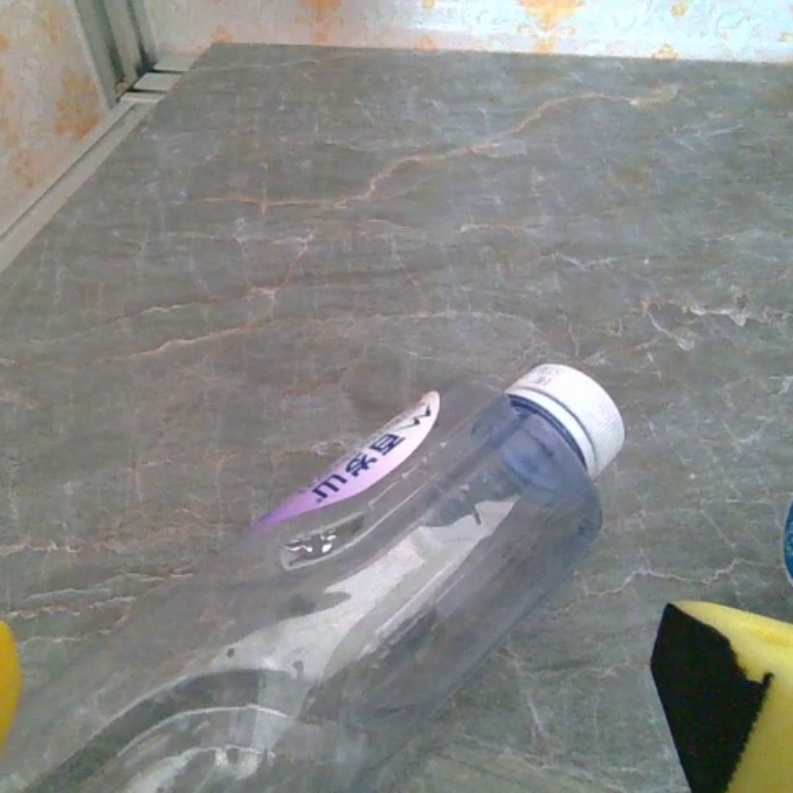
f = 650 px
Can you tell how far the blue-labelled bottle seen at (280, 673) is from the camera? 12.0 cm.
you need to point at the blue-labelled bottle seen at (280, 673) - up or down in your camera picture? Down.
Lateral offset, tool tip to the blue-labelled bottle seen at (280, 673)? Left by 1.0 cm.
